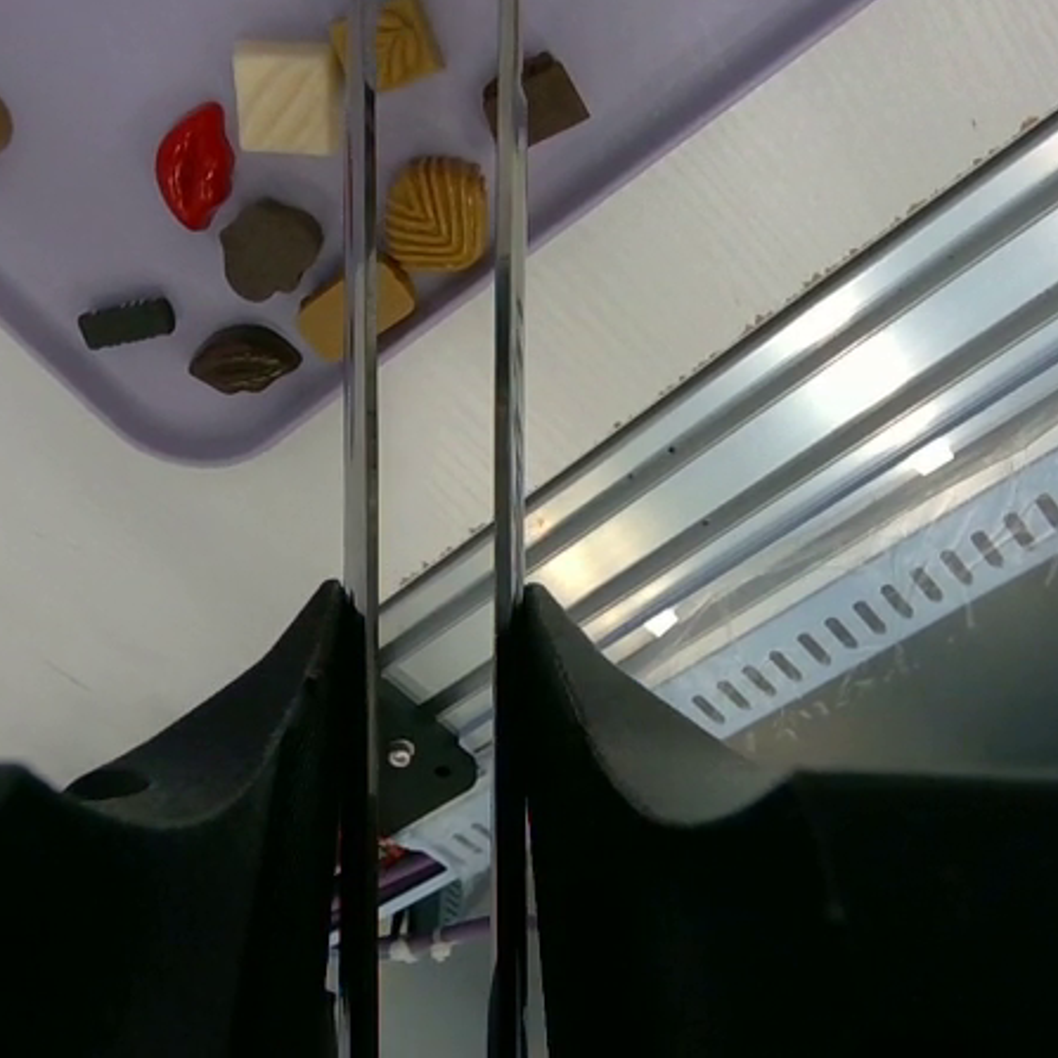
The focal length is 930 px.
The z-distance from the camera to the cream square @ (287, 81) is 0.22 meters.
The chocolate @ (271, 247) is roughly 0.03 meters across.
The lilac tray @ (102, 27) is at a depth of 0.23 meters.
